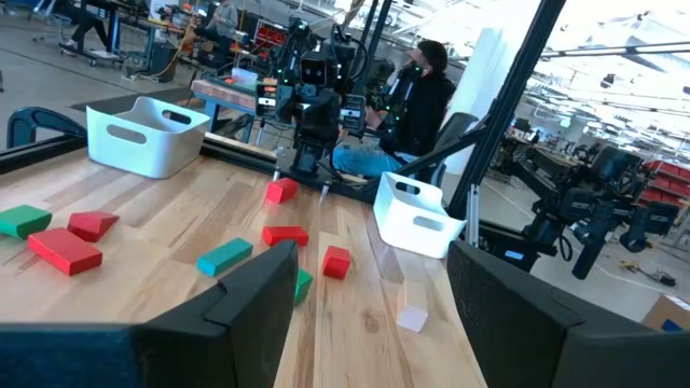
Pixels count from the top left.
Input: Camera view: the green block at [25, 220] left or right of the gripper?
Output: Left.
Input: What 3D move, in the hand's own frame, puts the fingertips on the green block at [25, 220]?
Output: Left by 12.8in, then down by 3.2in, then forward by 8.3in.
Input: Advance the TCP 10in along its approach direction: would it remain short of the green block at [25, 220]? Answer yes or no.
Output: No.
